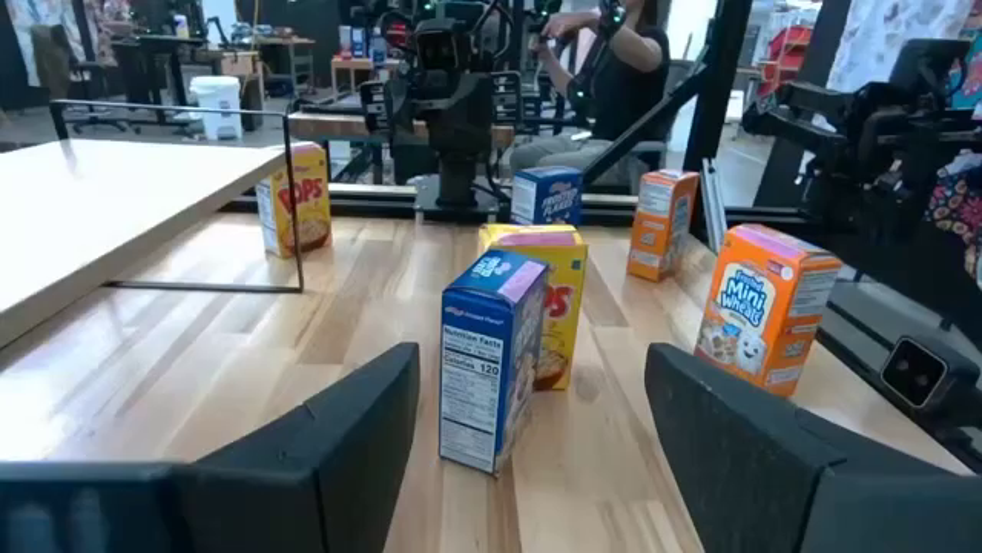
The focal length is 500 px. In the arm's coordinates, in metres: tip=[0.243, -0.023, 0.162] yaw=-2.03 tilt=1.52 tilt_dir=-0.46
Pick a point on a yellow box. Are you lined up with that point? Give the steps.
Yellow box: pixel (550, 243)
Spot straight below the gripper: below the image
Offset right in the image ≈ 0.031 m
Offset up in the image ≈ 0.234 m
Image right, in the arm's axes = (cos(yaw), sin(yaw)) = (cos(-2.03), sin(-2.03)) = (-0.443, -0.896)
Image up, in the arm's axes = (-sin(yaw), cos(yaw)) = (0.896, -0.443)
Move = offset right × image right + offset up × image up = 0.031 × (-0.443, -0.896) + 0.234 × (0.896, -0.443) = (0.196, -0.131) m
Goal = tip + move = (0.243, -0.023) + (0.196, -0.131) = (0.439, -0.154) m
Length of the move = √(0.196² + (-0.131)²) = 0.236 m
Lined up (within 0.02 m)? 0.236 ≥ 0.02, so no
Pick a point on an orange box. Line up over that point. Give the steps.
Orange box: pixel (775, 274)
Spot straight below the gripper: below the image
Offset right in the image ≈ 0.193 m
Offset up in the image ≈ 0.234 m
Image right, in the arm's axes = (cos(yaw), sin(yaw)) = (cos(-2.03), sin(-2.03)) = (-0.443, -0.896)
Image up, in the arm's axes = (-sin(yaw), cos(yaw)) = (0.896, -0.443)
Move = offset right × image right + offset up × image up = 0.193 × (-0.443, -0.896) + 0.234 × (0.896, -0.443) = (0.124, -0.277) m
Goal = tip + move = (0.243, -0.023) + (0.124, -0.277) = (0.367, -0.300) m
Length of the move = √(0.124² + (-0.277)²) = 0.303 m
Lined up before the move (within 0.02 m)? 0.303 ≥ 0.02, so no
